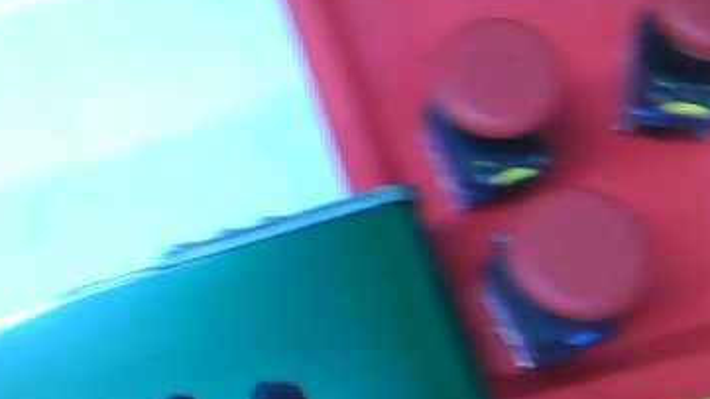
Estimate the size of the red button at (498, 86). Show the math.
Physical size: about 3.7 cm
Edge pixels: (498, 18), (498, 138)
Size in the image = 138 - 18 = 120 px
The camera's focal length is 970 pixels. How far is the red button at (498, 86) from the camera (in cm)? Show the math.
Depth = focal length * physical size / size in the image = 970 * 3.7 / 120 = 29.9 cm
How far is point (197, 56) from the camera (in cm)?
39.1
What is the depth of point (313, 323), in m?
0.277
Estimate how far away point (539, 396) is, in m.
0.298
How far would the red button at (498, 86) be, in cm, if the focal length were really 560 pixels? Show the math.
Depth = focal length * physical size / size in the image = 560 * 3.7 / 120 = 17.3 cm
